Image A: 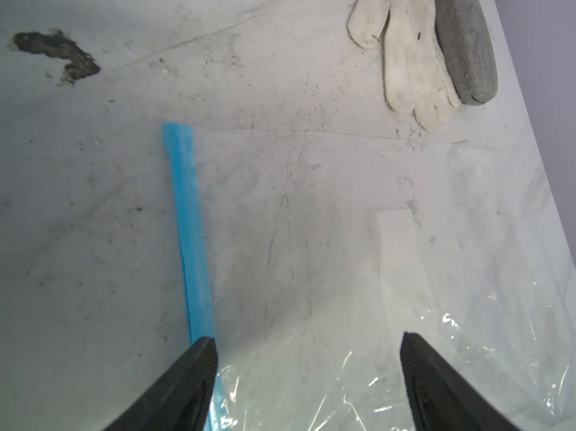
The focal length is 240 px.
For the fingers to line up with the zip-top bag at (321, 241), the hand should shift 12 mm right.
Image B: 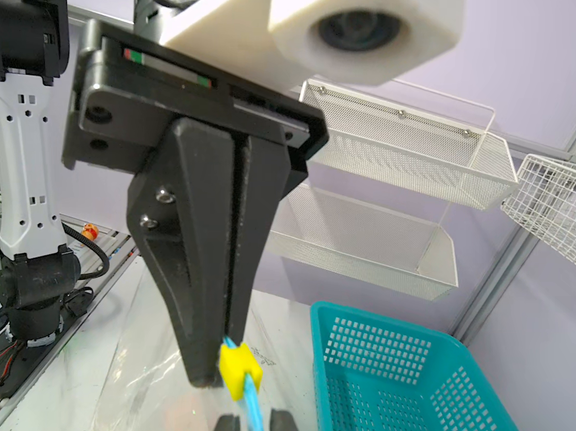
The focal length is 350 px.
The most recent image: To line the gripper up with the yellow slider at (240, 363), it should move 2 mm left and 10 mm up.
